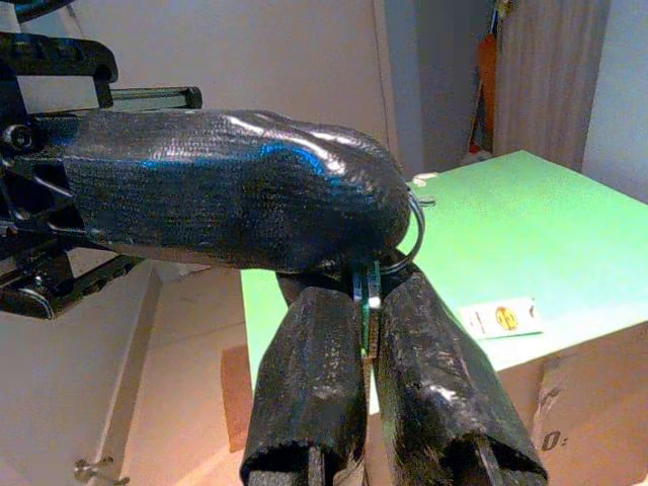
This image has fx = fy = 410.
How much farther off is the spot at pixel (77,299) than the keys at (369,294) (millimetres)? 23
How much farther off is the spot at pixel (573,96) than the spot at pixel (52,293) (millimetres)? 752
How much farther off is the spot at pixel (534,252) than the spot at pixel (242,262) (millimetres)? 466
Distance of the spot at pixel (111,131) from the lens (millimetres)? 90
Measure the keys at (369,294) to the spot at pixel (111,131), straight line. Measure in millimetres. 66
distance from camera to the spot at pixel (411,291) (millimetres)? 80
Next, the distance between the spot at pixel (573,96) and the spot at pixel (534,252). Measure in millimetres. 495
So how far is the spot at pixel (242,262) from the spot at pixel (52,293) (millimetres)? 51
